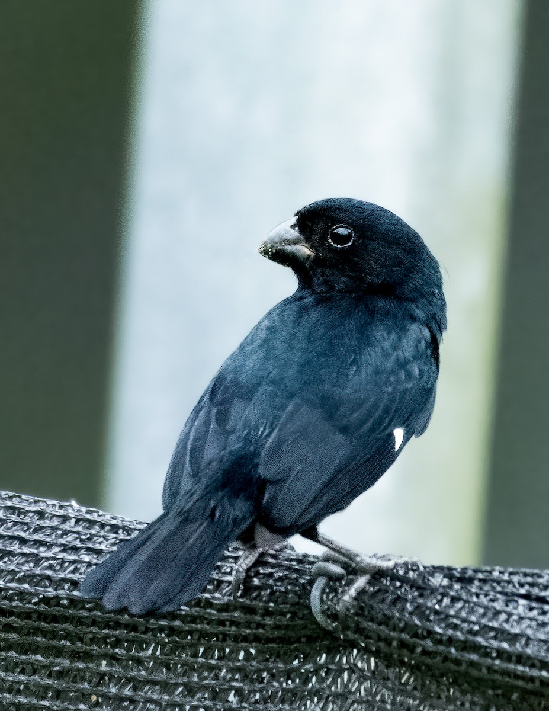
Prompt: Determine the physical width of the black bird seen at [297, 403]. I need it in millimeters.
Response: 42 millimeters.

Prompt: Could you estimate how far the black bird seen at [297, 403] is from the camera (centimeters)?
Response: 33 centimeters.

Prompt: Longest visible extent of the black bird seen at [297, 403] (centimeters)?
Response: 10 centimeters.

